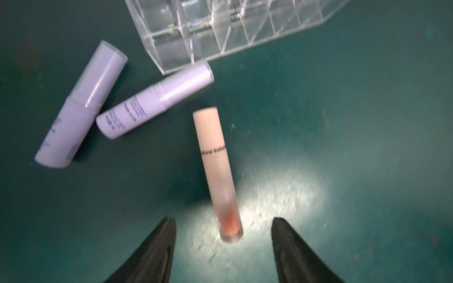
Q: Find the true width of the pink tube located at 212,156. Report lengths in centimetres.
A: 1.8
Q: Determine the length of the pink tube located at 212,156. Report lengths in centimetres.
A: 8.8
